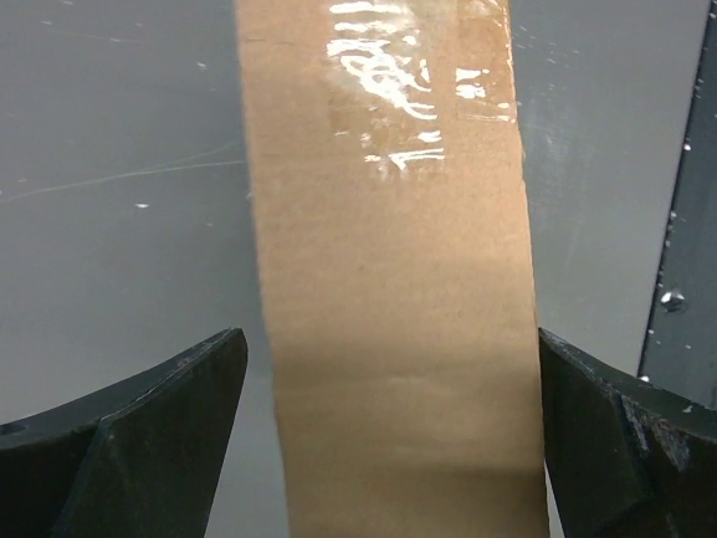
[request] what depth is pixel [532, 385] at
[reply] That's 11.0 centimeters.
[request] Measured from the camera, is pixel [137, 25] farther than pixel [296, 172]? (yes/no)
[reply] yes
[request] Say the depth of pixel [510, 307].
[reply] About 11.0 centimeters from the camera.
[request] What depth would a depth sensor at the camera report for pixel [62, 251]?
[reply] 37.3 centimeters, roughly.
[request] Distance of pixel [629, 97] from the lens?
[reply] Estimated at 36.9 centimeters.
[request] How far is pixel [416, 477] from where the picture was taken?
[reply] That's 10.9 centimeters.
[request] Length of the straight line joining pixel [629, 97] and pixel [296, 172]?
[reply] Roughly 36.3 centimeters.
